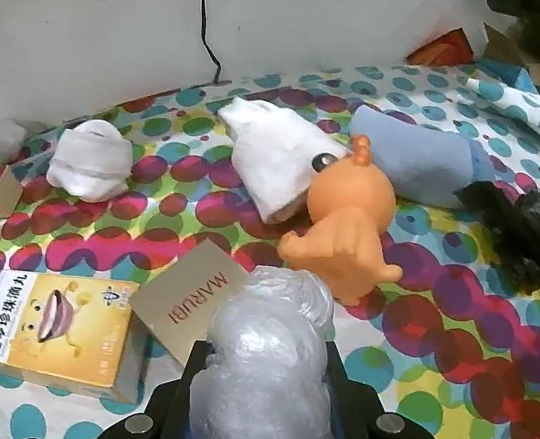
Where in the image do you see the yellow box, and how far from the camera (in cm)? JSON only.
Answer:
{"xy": [58, 330], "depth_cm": 14.3}

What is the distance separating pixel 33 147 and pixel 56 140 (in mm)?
25

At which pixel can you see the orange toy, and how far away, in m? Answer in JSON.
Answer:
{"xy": [345, 232], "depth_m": 0.159}

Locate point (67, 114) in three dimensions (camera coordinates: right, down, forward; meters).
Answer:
(-0.182, -0.099, 0.295)

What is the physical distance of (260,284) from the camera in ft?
0.382

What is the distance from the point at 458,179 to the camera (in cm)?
20.7

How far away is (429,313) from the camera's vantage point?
0.182 meters

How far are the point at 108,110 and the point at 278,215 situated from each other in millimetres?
203

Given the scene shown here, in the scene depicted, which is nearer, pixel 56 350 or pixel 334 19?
pixel 56 350

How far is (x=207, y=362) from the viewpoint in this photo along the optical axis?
0.322ft

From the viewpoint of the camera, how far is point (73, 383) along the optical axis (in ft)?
0.436

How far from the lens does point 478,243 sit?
21.2 cm

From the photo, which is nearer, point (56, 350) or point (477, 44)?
point (56, 350)

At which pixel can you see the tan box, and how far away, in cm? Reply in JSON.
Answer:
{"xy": [194, 309], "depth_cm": 13.8}

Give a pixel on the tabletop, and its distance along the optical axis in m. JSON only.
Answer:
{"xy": [480, 354], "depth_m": 0.165}

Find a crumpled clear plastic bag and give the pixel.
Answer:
(264, 379)

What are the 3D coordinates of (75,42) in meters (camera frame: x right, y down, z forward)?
(-0.156, -0.148, 0.251)

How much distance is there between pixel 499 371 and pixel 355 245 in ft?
0.354

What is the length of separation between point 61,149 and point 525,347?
305mm

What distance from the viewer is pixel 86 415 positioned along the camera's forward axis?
14.5 centimetres

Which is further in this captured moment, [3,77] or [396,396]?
[3,77]

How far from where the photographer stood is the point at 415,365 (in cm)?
16.4
